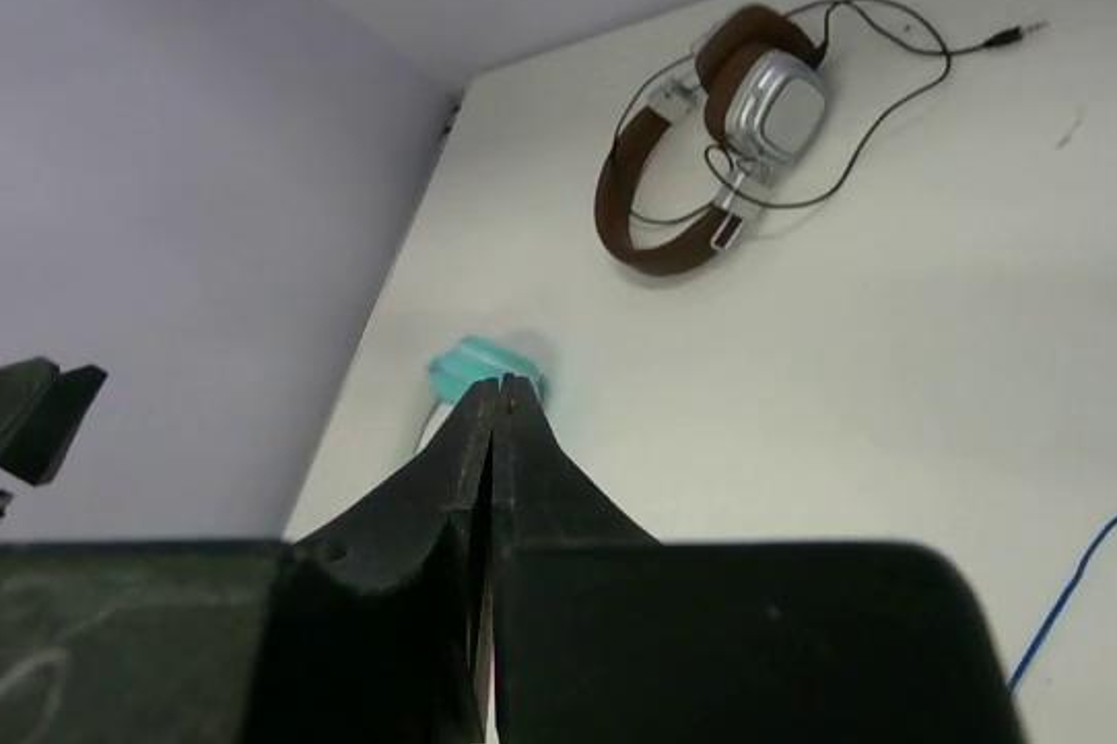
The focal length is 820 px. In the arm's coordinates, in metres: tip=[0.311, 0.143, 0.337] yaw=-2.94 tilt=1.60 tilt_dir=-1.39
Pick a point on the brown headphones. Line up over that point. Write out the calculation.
Brown headphones: at (759, 54)
Going straight down, the gripper lands at: (1068, 717)
Offset right in the picture ~ -0.003 m
Offset up in the picture ~ 0.369 m
Picture right, in the arm's axes = (cos(yaw), sin(yaw)) = (cos(-2.94), sin(-2.94)) = (-0.980, -0.200)
Picture up, in the arm's axes = (-sin(yaw), cos(yaw)) = (0.200, -0.980)
Move = offset right * picture right + offset up * picture up = -0.003 * (-0.980, -0.200) + 0.369 * (0.200, -0.980) = (0.077, -0.361) m
New position = tip + move = (0.311, 0.143) + (0.077, -0.361) = (0.388, -0.218) m
Length of the move = sqrt(0.077**2 + (-0.361)**2) = 0.369 m
Lined up already (within 0.02 m)? 0.369 >= 0.02, so no
